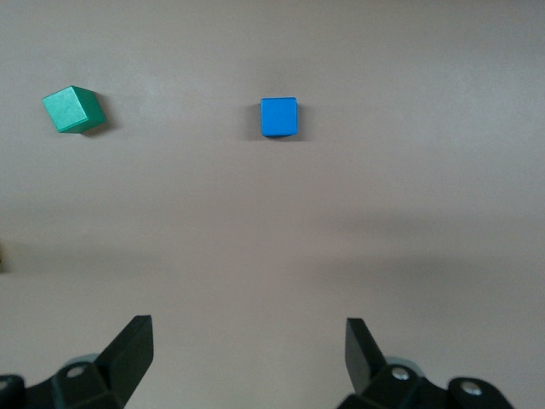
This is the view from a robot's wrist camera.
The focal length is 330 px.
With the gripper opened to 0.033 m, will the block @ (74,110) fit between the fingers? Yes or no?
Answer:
No
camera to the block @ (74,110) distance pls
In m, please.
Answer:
0.447 m
